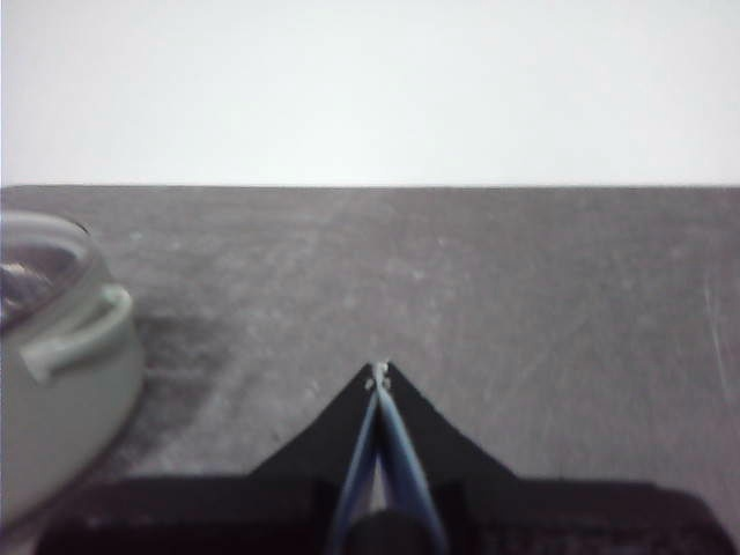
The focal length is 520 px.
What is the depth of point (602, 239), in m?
0.599
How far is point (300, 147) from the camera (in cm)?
82.2
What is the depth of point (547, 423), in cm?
37.0
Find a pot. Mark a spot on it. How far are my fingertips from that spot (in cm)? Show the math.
Where the fingertips would meet: at (378, 376), depth ≈ 13.4 cm
Pot: at (58, 382), depth ≈ 30.5 cm
Ahead = object depth − fingertip depth = 30.5 − 13.4 = 17.1 cm
Right of the fingertips ≈ -18.7 cm
Down from the fingertips ≈ 3.6 cm
Straight-line distance = √(ahead² + right² + down²) = √(17.1² + (-18.7)² + 3.6²) = 25.6 cm
